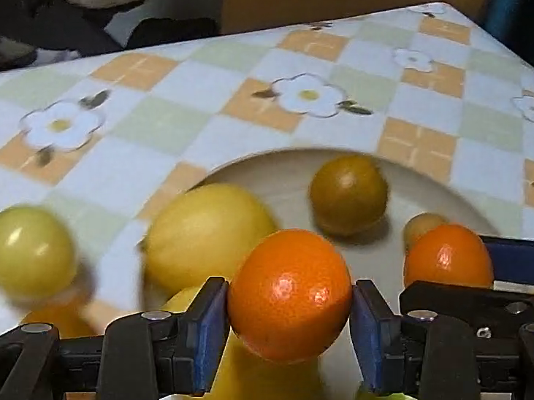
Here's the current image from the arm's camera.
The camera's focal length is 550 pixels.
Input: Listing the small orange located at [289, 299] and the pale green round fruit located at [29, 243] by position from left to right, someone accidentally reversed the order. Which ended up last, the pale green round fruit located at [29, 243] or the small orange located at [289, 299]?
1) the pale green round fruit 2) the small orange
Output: 1)
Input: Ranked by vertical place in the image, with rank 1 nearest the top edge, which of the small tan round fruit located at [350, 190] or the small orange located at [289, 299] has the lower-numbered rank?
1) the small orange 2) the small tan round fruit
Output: 2)
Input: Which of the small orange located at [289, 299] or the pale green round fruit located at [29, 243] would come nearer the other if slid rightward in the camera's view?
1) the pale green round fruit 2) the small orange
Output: 1)
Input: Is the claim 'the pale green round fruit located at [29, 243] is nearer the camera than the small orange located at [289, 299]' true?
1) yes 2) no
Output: 2)
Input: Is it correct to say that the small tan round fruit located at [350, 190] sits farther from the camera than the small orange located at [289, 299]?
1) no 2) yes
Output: 2)
